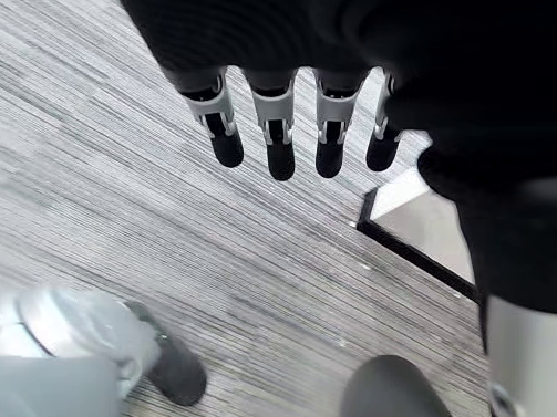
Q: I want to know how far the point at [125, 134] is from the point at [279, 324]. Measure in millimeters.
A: It's about 404 mm.
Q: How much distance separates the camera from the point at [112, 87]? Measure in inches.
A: Depth: 23.6 in.
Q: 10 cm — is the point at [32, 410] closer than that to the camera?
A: nope
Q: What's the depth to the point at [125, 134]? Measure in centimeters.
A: About 58.5 cm from the camera.
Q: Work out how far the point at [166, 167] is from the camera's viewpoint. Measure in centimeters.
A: Approximately 59.2 cm.
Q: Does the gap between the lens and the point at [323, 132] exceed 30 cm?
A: nope
